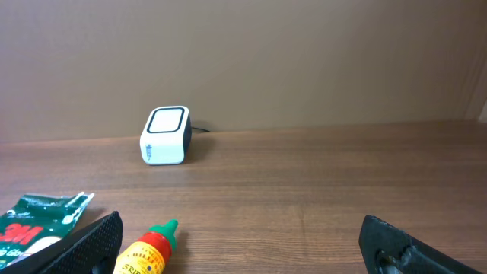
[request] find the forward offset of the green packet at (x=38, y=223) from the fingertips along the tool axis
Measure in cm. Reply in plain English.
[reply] Something like 19.4 centimetres.
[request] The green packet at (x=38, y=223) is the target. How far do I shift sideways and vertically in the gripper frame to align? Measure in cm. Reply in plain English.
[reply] Shift 29.4 centimetres to the left and 19.0 centimetres down.
